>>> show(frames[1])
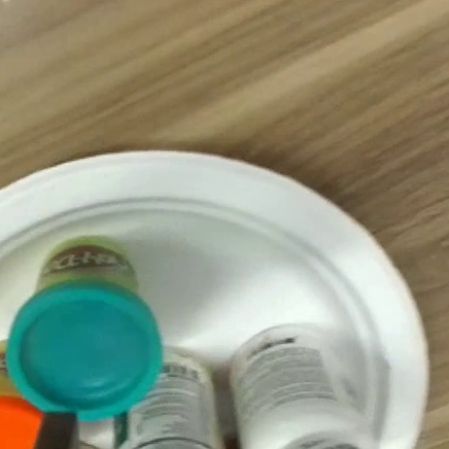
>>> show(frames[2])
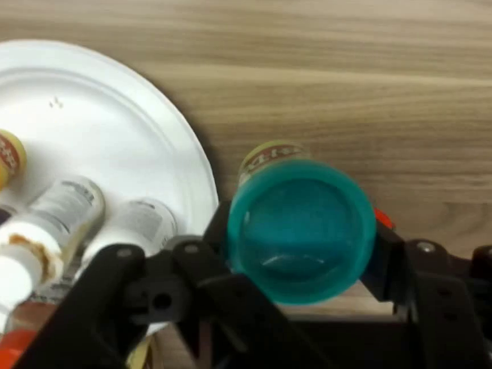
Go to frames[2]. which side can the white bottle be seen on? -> left
